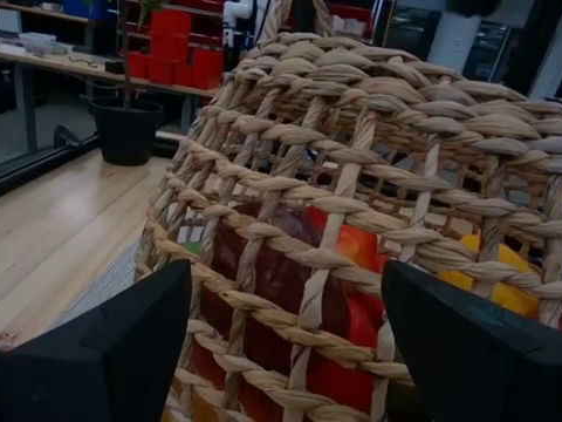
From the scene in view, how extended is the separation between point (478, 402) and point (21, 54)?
116.44 inches

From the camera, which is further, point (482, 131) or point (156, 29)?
point (156, 29)

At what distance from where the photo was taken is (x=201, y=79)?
210.5 centimetres

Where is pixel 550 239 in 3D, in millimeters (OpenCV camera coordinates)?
(97, 10, 141)

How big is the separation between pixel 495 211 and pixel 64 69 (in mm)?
2653

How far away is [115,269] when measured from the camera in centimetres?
39.5

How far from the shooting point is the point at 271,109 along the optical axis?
18.3cm

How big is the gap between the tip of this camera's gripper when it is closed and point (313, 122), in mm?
82

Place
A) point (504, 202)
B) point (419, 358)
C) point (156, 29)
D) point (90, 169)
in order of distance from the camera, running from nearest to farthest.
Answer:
1. point (419, 358)
2. point (504, 202)
3. point (90, 169)
4. point (156, 29)

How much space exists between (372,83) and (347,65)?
1.8 cm

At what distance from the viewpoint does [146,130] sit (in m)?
0.636

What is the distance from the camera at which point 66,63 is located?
2.274 metres

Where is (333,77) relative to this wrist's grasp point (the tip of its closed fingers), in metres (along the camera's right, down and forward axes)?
(0.019, -0.079, 0.058)

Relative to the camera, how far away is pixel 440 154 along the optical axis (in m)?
0.154

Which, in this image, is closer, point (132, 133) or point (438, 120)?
point (438, 120)

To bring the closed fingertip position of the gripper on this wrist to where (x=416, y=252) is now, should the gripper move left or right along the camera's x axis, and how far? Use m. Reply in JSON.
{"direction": "right", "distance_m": 0.046}

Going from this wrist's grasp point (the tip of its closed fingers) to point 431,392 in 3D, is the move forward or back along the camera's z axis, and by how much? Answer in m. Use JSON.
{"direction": "back", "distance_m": 0.025}

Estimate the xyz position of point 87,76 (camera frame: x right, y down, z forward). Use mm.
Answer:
(-1163, -803, 2202)

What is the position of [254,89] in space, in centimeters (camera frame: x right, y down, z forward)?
(-1.4, -6.1, 19.2)

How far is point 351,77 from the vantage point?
164 mm

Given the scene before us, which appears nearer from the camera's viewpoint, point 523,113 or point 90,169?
point 523,113

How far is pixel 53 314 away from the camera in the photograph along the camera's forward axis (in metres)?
0.320

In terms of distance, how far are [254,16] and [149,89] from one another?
2.525ft

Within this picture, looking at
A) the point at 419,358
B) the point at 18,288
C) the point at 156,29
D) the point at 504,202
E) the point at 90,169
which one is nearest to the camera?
the point at 419,358

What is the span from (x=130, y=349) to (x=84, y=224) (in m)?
0.452

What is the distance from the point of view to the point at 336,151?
6.14 inches

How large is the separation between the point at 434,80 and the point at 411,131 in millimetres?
26
